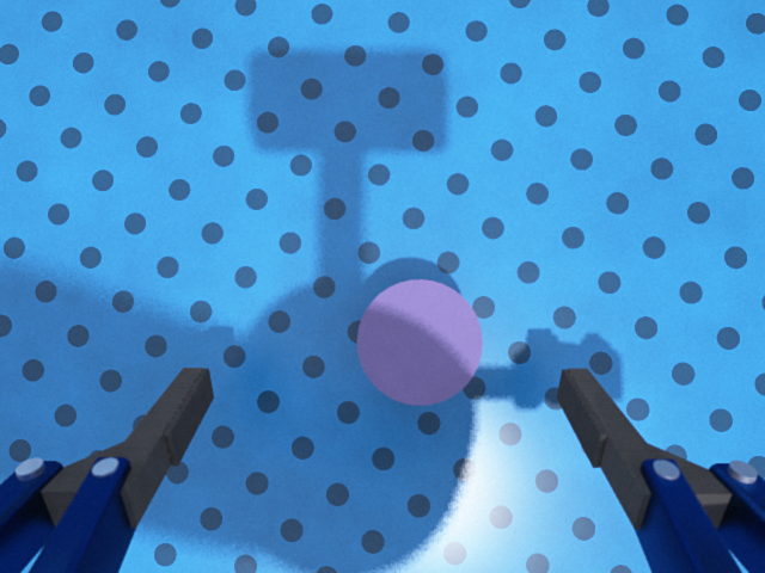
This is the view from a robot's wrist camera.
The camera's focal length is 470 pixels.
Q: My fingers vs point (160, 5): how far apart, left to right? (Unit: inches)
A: 3.1 in to the left.
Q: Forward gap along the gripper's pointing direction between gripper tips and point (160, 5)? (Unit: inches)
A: Approximately 3.2 in.
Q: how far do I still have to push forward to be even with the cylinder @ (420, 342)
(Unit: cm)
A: Approximately 0.7 cm.
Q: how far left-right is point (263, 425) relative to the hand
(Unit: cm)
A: 4.0 cm to the left.
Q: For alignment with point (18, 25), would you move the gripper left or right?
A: Left.
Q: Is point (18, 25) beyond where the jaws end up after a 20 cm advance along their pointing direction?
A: No.
